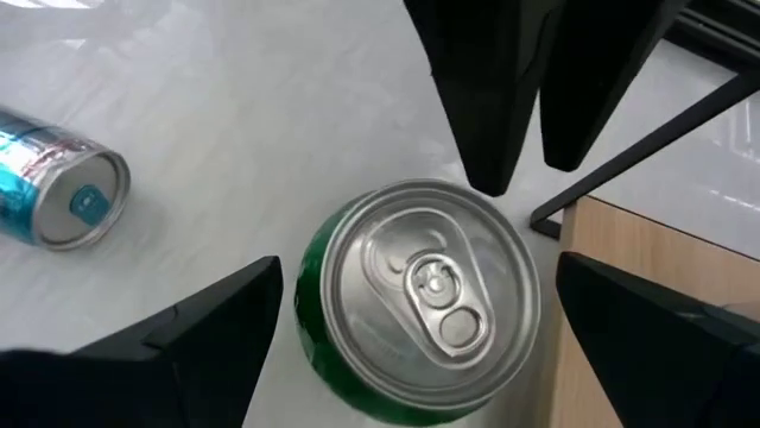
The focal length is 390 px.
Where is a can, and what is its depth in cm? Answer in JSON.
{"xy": [64, 176], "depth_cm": 15.7}
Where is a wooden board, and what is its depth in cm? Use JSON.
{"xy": [608, 233], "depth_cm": 19.7}
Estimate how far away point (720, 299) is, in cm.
19.5
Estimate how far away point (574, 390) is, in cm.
16.7
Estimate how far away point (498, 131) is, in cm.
10.2
